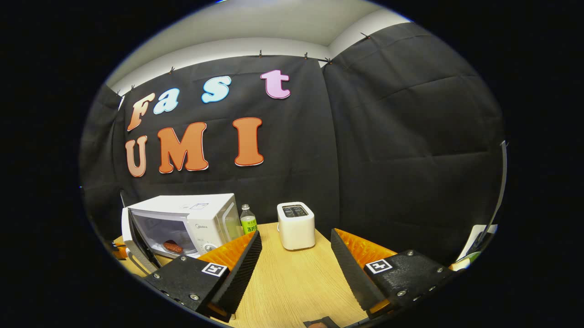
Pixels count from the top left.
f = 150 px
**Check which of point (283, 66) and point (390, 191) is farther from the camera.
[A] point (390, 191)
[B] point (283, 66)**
B

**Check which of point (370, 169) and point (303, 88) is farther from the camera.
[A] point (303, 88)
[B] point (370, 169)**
A

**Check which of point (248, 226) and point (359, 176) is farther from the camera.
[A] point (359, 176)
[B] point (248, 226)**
A

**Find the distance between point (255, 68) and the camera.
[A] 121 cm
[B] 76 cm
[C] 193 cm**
B

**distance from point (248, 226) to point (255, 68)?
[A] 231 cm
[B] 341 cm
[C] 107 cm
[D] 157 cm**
C

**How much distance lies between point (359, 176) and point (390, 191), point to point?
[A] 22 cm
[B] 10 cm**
A

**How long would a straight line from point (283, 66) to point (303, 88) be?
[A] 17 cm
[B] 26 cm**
B

